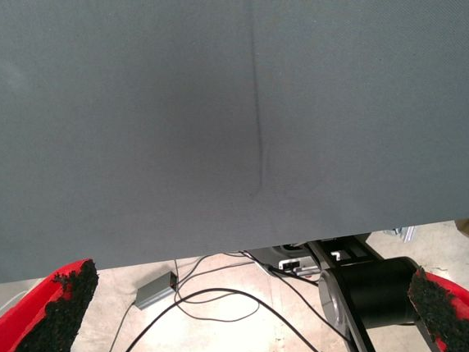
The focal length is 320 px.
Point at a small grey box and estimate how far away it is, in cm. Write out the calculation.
Position in the image: (155, 287)
Endpoints: (135, 301), (177, 278)
Span in the image = sqrt((177 - 135)**2 + (301 - 278)**2) = 48 px
True span ~ 22.1 cm
Distance from the camera = focal length * true span / span in the image = 320 * 22.1 / 48 = 147.3 cm
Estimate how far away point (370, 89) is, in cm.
25.2
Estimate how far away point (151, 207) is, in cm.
29.1
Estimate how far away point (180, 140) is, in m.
0.261
